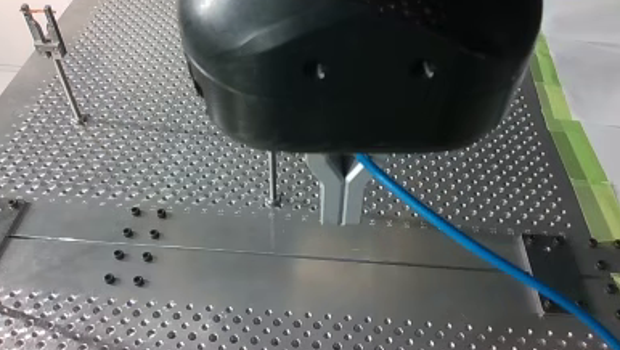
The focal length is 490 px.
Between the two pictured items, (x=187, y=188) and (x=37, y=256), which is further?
(x=187, y=188)

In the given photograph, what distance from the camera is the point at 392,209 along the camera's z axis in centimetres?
59.0

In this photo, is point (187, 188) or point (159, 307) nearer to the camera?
point (159, 307)

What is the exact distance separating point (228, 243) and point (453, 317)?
0.251 metres

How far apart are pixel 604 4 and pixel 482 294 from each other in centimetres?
75.9

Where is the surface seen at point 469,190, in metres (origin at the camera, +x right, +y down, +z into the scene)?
(0.200, 0.019, 0.617)

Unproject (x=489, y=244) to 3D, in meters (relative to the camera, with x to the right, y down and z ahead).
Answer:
(0.204, 0.080, 0.560)

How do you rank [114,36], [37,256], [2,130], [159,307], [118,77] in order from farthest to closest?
[114,36], [118,77], [2,130], [37,256], [159,307]

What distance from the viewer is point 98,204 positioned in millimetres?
576

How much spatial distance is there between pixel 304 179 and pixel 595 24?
671mm

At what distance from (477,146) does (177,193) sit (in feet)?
1.323

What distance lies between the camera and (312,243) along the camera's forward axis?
21.73 inches

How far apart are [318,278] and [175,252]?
6.29 inches

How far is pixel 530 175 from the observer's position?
0.638m

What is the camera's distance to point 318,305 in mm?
499

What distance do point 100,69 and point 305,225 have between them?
0.432m

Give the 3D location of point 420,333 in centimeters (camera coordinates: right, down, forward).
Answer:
(10.9, 15.7, 48.6)

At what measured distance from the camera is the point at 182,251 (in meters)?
0.536

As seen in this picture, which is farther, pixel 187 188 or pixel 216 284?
pixel 187 188

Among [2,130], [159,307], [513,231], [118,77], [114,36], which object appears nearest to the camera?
[159,307]

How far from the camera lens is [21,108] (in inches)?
27.09

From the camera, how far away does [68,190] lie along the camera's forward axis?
589 millimetres

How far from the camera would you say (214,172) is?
24.45 inches
